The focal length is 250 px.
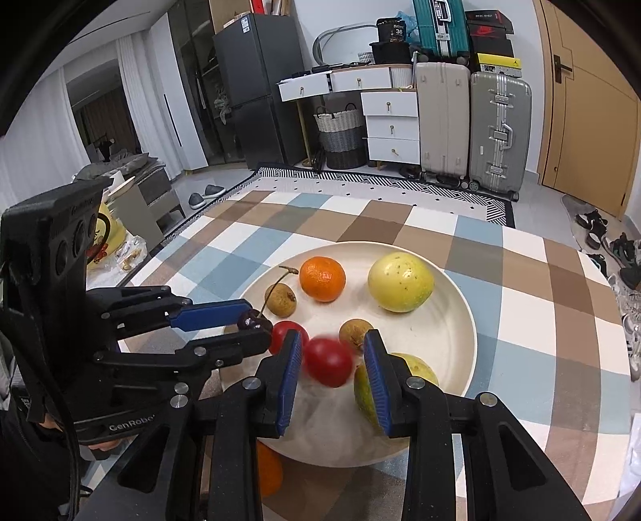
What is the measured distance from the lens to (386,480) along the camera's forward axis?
12.4cm

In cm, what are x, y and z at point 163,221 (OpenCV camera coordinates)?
(-145.7, -48.2, 171.3)

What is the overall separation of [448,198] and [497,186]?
14.59 inches

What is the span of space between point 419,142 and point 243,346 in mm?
1672

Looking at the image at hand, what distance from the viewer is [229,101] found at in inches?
69.15

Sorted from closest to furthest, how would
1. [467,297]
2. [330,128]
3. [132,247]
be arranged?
1. [467,297]
2. [132,247]
3. [330,128]

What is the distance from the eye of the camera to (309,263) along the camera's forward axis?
0.228 meters

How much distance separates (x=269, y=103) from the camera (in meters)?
1.608

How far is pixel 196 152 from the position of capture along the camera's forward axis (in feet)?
8.701

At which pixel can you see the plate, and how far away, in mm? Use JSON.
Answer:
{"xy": [449, 341], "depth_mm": 186}

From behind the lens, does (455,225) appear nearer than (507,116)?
Yes

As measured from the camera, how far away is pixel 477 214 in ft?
3.907

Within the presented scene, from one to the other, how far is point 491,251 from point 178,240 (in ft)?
1.746

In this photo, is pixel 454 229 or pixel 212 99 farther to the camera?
pixel 212 99

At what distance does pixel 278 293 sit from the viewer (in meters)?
0.222

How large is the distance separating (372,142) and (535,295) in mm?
1670

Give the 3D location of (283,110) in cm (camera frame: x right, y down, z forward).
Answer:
(-41.0, -139.7, 168.4)

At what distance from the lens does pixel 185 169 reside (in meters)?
3.009
